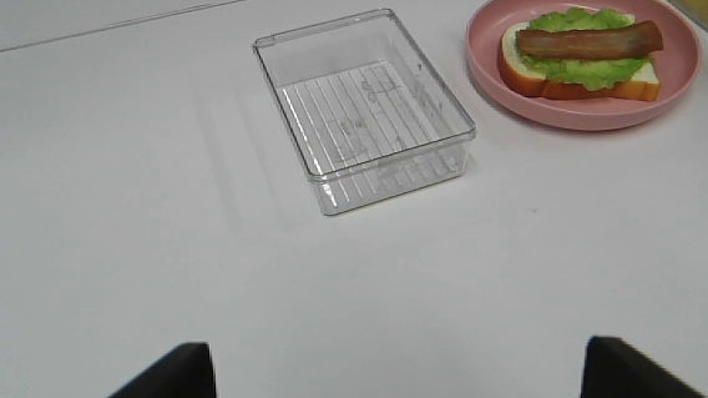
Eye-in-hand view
Want the sandwich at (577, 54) farther from the image centre? Push it from which side, left or right?
[A] right
[B] left
[B]
Is the left half of the image free of the sandwich?
[A] no
[B] yes
[B]
